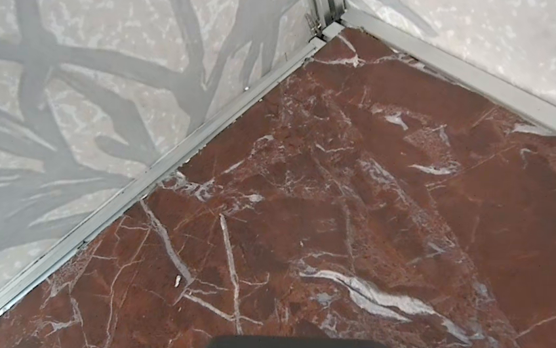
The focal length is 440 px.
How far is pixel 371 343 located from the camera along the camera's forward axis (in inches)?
5.39

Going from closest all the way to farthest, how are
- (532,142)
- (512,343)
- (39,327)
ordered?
1. (512,343)
2. (532,142)
3. (39,327)

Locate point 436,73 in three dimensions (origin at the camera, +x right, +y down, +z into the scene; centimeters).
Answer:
(14.9, -8.8, 40.7)

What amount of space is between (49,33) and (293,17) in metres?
0.268

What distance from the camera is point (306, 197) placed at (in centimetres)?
37.3

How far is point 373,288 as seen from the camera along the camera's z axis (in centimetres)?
31.4

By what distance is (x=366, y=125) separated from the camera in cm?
39.7

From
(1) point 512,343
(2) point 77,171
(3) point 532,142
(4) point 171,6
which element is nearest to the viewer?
(1) point 512,343

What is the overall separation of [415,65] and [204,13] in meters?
0.221

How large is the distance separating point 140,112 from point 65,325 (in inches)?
8.22

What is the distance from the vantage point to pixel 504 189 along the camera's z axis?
0.326m

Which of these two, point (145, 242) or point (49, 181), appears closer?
point (145, 242)

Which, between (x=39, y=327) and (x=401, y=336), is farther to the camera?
(x=39, y=327)

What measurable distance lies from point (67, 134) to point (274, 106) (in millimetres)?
204

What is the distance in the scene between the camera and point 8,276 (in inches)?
18.91

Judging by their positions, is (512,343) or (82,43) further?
(82,43)

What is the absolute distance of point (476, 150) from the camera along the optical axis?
0.350 metres

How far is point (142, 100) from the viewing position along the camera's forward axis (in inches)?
18.62

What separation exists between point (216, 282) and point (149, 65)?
0.742ft

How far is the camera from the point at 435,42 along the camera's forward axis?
451 mm

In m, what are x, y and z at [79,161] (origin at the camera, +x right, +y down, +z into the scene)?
(-0.203, -0.012, 0.464)

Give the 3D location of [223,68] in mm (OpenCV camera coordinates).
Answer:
(-62, -114, 513)

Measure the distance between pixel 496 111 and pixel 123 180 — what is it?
38.9 centimetres
